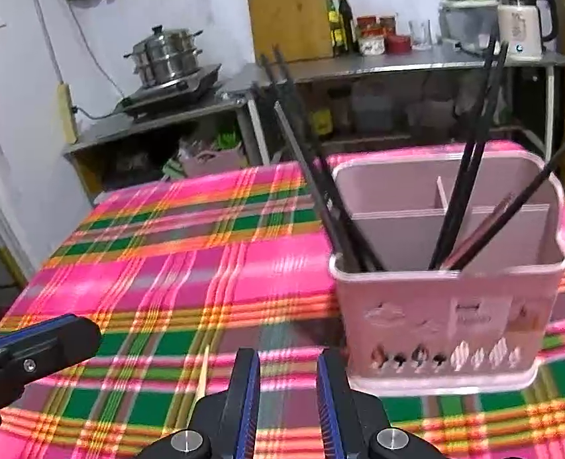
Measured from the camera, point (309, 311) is 37 cm away.
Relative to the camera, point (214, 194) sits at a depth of 65 cm.
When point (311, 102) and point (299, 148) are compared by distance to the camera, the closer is point (299, 148).
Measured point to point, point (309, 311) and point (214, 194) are 33 cm apart.
